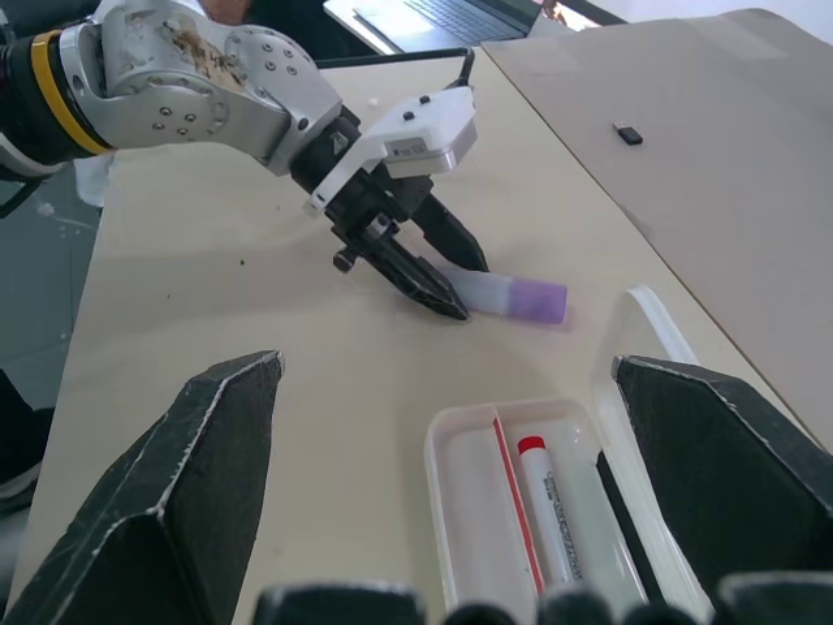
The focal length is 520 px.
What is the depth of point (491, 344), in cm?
31.1
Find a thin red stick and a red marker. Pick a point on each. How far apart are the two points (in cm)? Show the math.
Thin red stick: at (516, 499), depth ≈ 24.6 cm
Red marker: at (549, 512), depth ≈ 24.2 cm
Offset across the image ≈ 1.6 cm
Depth offset = 24.6 − 24.2 = 0.4 cm
Total distance = √(offset across the image² + depth offset²) = √(1.6² + 0.4²) = 1.6 cm
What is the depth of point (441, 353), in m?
0.306
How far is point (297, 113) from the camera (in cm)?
28.1
